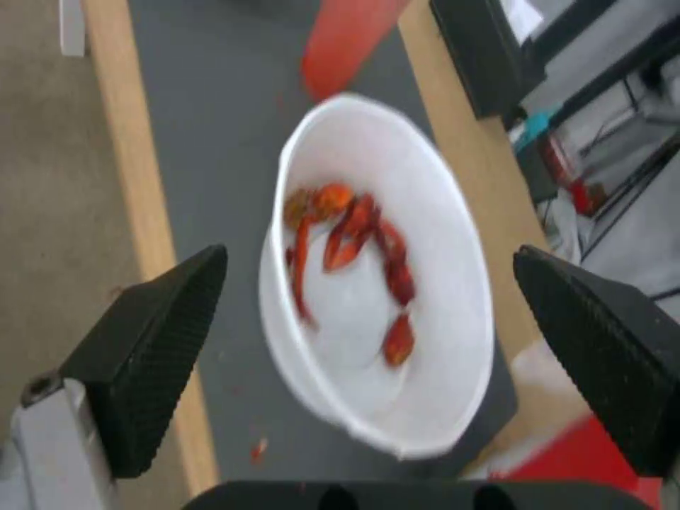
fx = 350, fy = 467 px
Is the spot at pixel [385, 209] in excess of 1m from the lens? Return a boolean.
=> false
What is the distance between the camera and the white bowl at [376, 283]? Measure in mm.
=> roughly 382mm
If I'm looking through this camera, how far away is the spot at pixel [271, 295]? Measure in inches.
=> roughly 10in
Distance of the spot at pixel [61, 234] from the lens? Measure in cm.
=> roughly 91cm
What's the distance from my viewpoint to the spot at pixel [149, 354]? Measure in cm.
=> roughly 8cm
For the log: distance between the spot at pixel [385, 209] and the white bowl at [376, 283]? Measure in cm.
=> roughly 7cm
